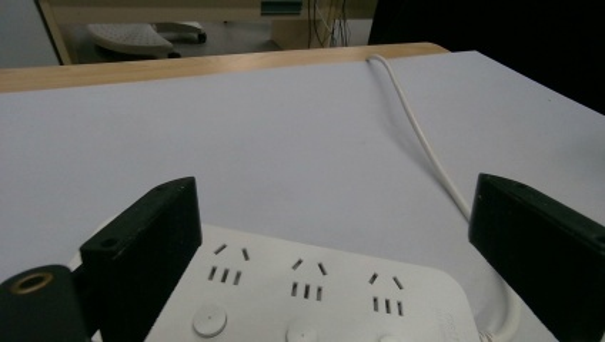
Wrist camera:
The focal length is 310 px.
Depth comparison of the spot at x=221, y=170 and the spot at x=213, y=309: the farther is the spot at x=221, y=170.
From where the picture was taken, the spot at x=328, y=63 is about 19.1 in away.
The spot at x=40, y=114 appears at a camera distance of 10.6 in.
